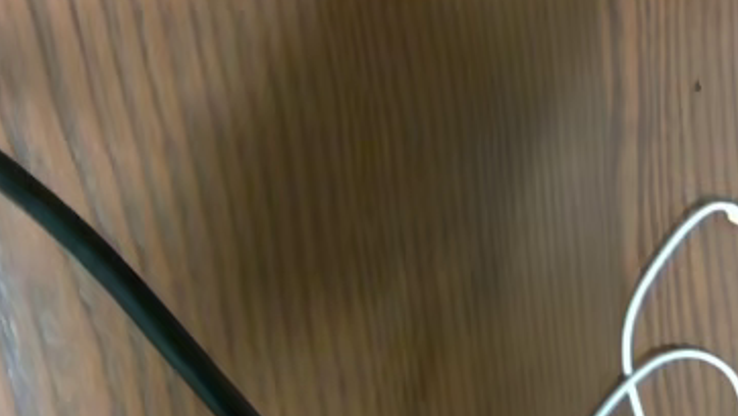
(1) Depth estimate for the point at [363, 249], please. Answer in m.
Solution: It's 0.184 m away.
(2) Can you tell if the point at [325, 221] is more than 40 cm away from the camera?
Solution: no
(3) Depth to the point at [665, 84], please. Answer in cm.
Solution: It's 23.9 cm away.
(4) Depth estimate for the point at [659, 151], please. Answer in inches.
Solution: Maybe 9.4 in.
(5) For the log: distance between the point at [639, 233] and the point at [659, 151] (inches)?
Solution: Approximately 1.2 in.
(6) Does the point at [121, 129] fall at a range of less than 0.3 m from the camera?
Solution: yes
